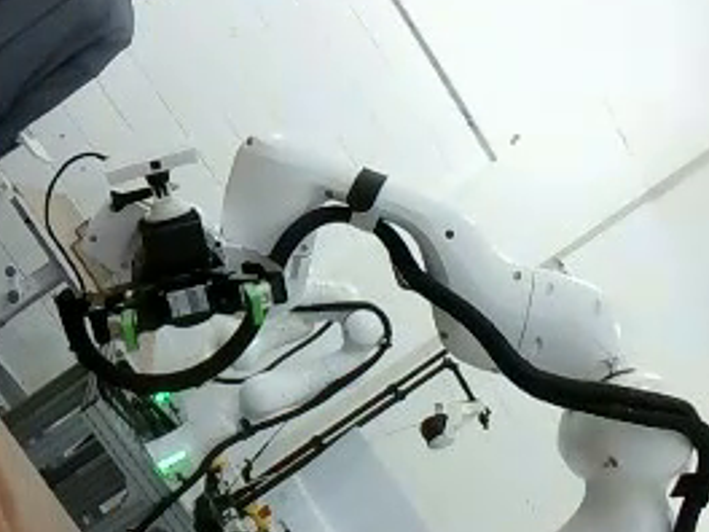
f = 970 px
Operator: More than 7.2ft between the camera and point x=138, y=127? (Y/N)
Robot: Y
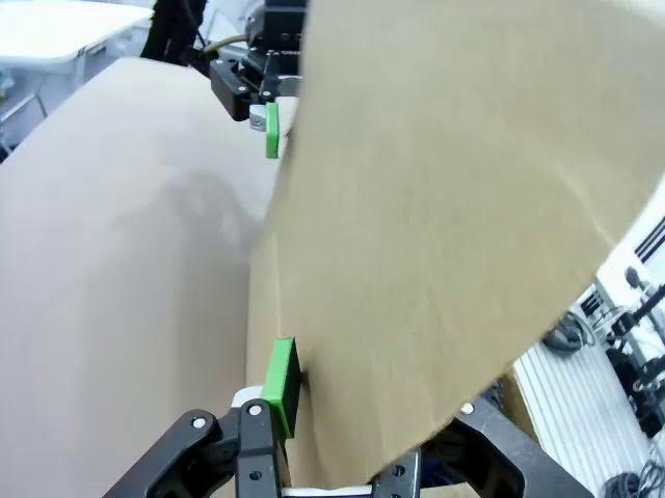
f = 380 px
Operator: More than 0.8ft between the camera and point x=260, y=211? (Y/N)
Robot: Y
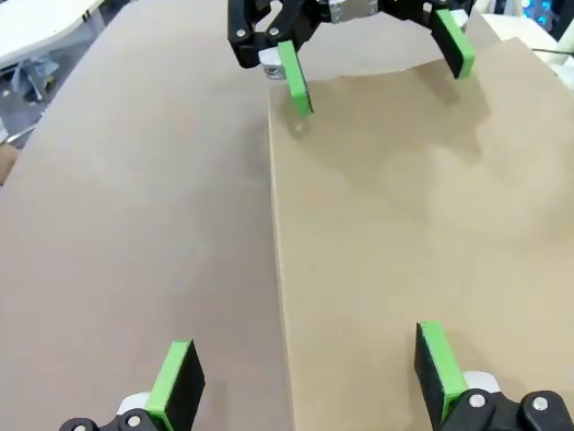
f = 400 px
Operator: More than 0.4ft between the camera and point x=120, y=283? (Y/N)
Robot: Y
